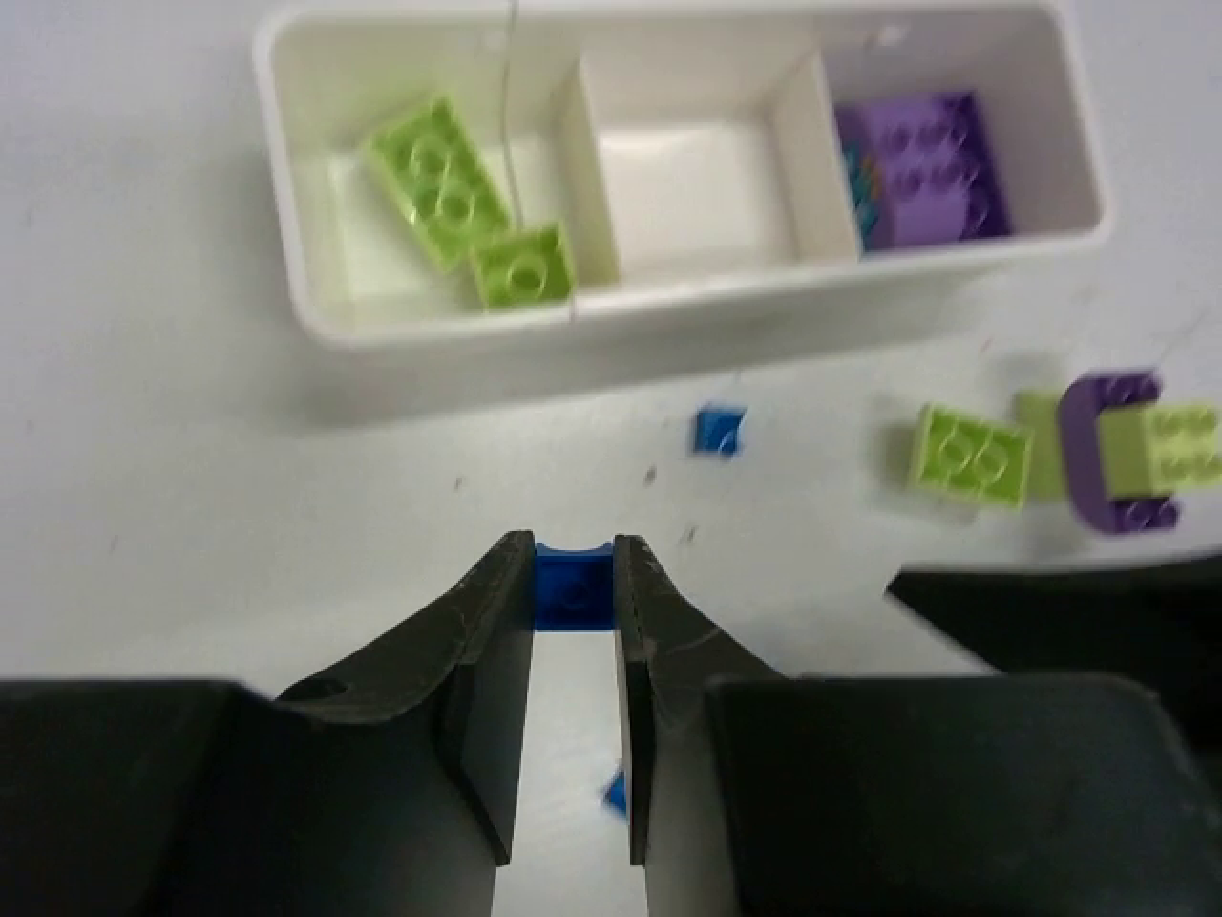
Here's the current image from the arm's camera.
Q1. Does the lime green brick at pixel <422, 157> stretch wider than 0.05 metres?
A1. no

